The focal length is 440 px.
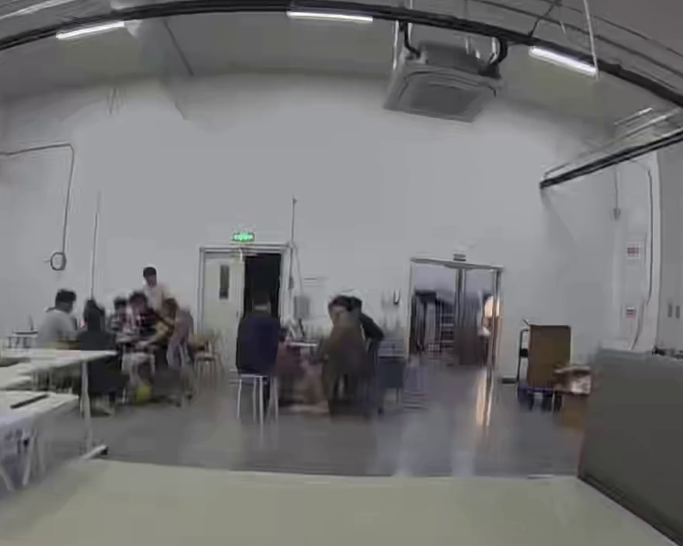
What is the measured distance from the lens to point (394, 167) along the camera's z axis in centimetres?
754.1

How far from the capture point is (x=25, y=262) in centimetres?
685.7

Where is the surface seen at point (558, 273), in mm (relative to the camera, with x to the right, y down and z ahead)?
(3974, -151, 7614)

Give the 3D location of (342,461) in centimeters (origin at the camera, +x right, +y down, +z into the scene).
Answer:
(0.4, 136.8, 302.3)

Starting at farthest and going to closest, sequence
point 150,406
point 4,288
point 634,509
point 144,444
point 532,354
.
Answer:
point 4,288 > point 532,354 > point 150,406 > point 144,444 > point 634,509

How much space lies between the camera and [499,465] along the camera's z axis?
307.4cm

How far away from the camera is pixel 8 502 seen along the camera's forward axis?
3.051 feet

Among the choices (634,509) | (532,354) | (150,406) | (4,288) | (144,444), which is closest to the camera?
(634,509)

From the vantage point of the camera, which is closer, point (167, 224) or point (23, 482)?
point (23, 482)

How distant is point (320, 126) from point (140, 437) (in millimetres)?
5884

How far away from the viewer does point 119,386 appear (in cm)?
393.6

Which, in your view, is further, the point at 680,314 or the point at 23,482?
the point at 680,314

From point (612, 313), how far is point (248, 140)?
739.2cm

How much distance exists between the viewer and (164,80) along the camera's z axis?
6457 millimetres

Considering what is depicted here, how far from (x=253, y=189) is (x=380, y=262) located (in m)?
2.43

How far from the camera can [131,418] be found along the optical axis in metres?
3.87

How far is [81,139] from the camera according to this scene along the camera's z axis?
23.499ft

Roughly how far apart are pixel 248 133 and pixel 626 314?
7.48 m

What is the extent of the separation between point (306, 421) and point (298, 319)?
3069 millimetres

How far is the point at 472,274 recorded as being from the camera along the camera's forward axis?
752.4cm

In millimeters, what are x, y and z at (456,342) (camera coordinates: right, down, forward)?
(1985, 1151, 7388)

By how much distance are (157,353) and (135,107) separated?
201.31 inches

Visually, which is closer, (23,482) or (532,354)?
(23,482)
